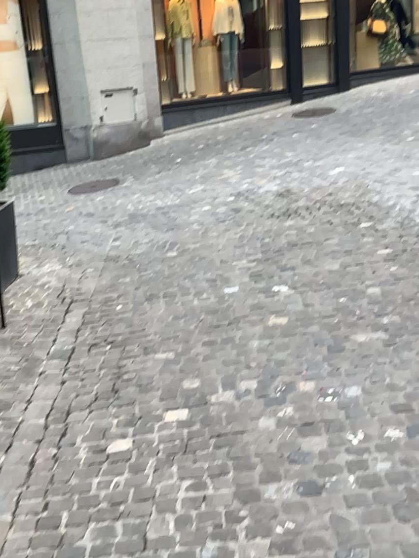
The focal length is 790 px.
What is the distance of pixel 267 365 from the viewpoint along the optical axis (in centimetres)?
391

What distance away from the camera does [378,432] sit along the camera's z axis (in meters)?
3.11

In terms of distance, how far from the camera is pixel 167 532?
2.65 metres

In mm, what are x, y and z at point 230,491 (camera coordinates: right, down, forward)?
(73, 755, 2842)

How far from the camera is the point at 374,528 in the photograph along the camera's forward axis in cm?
252

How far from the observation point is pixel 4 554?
265 cm

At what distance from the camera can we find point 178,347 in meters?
4.32

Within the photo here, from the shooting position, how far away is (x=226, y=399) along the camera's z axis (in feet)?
11.8

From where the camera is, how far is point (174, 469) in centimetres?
304

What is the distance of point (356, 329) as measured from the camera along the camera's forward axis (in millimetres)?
4244
